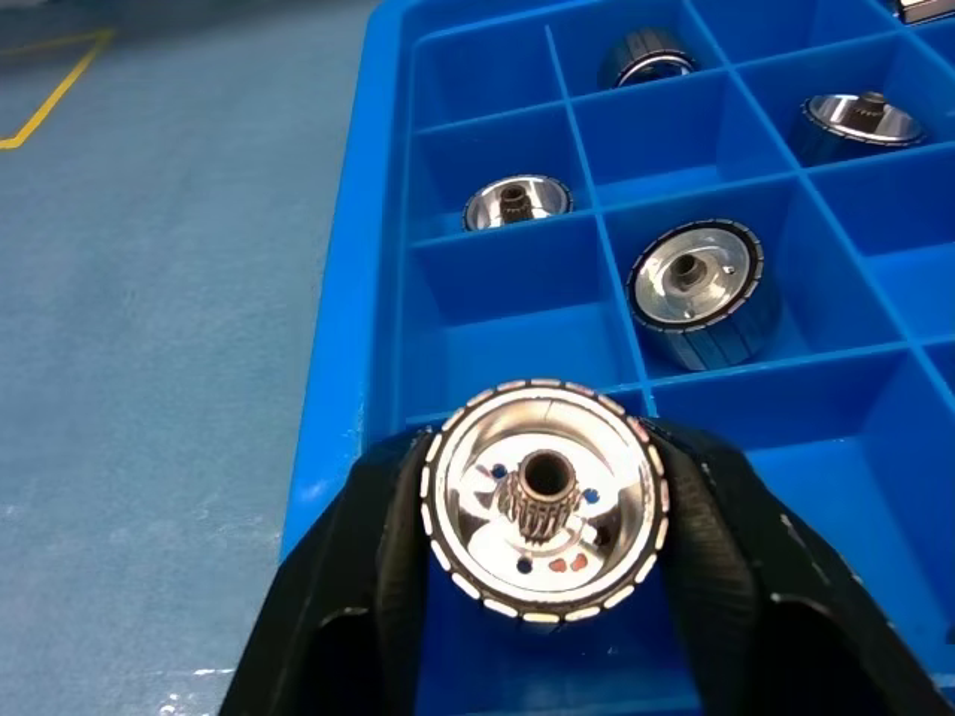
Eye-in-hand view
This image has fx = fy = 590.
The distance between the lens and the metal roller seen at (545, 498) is 0.087 meters.
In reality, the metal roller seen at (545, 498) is 0.037 meters wide.
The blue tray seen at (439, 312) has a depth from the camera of 0.173 meters.
